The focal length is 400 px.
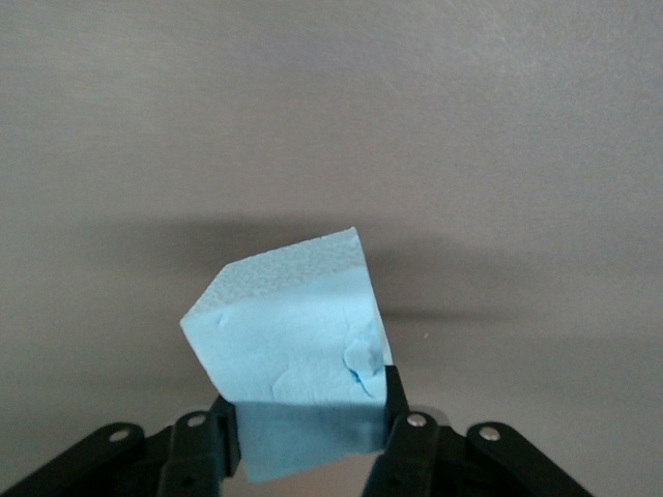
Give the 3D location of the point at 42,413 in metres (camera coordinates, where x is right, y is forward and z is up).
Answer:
(-0.209, 0.285, -0.117)

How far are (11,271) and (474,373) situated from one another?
301mm

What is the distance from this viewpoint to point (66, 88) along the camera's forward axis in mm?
223

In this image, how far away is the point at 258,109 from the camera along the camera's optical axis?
0.216 m

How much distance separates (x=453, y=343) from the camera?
23.9 cm

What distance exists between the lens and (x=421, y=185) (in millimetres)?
218

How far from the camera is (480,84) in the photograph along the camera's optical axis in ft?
0.663

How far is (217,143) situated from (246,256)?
66 millimetres

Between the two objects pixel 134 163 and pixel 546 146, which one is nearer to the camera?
pixel 546 146

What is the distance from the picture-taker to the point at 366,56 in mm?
204

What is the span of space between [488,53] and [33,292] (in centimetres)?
30.7

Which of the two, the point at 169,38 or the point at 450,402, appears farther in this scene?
the point at 450,402

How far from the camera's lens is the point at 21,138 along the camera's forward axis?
234 millimetres

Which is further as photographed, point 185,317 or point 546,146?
point 546,146

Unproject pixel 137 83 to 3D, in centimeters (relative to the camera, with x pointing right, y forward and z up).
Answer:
(-10.8, 21.9, 9.2)

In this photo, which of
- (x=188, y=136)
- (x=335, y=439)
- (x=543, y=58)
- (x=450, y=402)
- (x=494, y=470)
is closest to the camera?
(x=494, y=470)

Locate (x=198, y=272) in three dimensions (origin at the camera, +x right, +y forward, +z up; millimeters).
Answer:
(-83, 244, -14)

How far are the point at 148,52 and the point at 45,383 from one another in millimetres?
234

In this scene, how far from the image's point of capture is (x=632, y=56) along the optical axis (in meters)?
0.192

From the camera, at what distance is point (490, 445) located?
0.337ft

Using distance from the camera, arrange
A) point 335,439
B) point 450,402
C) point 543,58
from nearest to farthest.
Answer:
point 335,439 → point 543,58 → point 450,402

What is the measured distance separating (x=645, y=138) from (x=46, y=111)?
0.325 metres

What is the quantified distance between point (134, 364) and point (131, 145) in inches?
5.63
